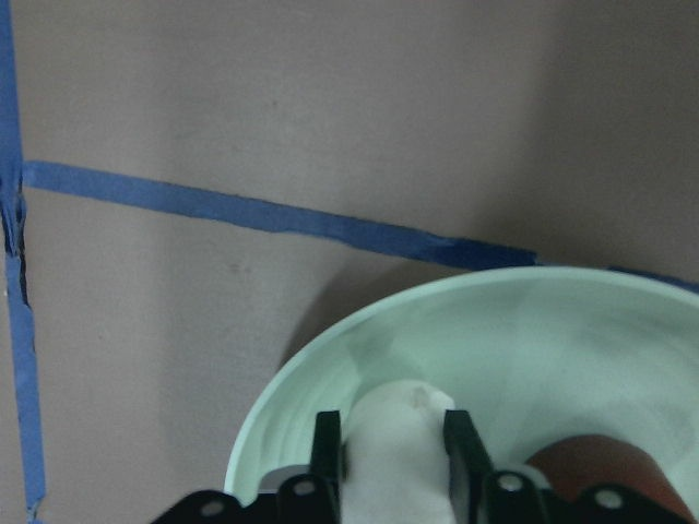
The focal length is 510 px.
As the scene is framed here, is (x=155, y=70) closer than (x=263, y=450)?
Yes

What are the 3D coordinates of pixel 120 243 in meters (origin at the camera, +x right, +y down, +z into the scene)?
(-0.080, -0.007, 0.176)

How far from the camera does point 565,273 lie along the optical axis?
5.59 inches

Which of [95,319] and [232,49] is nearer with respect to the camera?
[232,49]

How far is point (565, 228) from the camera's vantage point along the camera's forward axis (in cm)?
15.5

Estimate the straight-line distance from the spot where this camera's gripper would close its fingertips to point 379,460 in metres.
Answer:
0.02

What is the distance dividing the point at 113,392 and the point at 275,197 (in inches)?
4.14

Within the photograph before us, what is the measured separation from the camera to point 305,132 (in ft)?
0.51

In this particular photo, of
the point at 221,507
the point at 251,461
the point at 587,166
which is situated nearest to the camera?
the point at 221,507

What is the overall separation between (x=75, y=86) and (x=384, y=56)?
9.8 centimetres

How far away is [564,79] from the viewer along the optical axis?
0.14 metres

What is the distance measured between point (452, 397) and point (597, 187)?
0.267 ft

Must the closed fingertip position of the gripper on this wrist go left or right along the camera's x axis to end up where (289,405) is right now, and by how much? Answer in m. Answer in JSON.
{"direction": "left", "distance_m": 0.033}

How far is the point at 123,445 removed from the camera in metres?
0.21

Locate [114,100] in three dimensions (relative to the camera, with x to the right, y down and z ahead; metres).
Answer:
(-0.075, -0.051, 0.159)

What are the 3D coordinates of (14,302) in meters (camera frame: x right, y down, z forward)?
(-0.127, 0.015, 0.189)

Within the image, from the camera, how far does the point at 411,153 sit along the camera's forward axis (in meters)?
0.15

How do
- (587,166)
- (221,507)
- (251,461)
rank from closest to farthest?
(221,507) < (587,166) < (251,461)

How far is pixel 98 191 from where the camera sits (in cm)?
17.0

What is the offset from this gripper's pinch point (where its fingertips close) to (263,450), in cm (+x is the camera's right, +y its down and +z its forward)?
(-4.3, 0.7, 1.4)

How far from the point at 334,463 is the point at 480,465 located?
36mm

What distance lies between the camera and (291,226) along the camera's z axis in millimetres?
166

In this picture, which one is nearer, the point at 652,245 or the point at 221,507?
the point at 221,507

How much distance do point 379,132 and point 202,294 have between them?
8.3 centimetres

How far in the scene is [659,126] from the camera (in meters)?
0.14

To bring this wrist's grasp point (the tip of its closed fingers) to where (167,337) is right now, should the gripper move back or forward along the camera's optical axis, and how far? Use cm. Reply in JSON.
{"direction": "forward", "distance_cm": 2.6}

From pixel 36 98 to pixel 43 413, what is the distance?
0.12 metres
